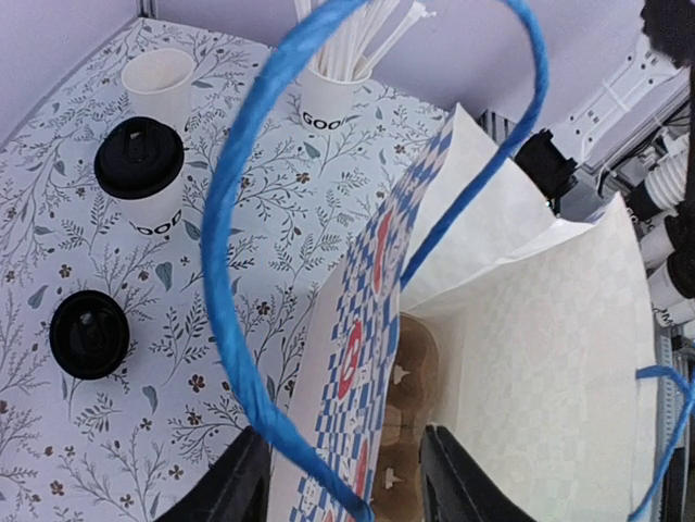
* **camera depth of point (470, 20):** 50.7 cm
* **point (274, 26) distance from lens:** 59.2 cm
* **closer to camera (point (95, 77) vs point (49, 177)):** point (49, 177)
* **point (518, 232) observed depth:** 22.8 cm
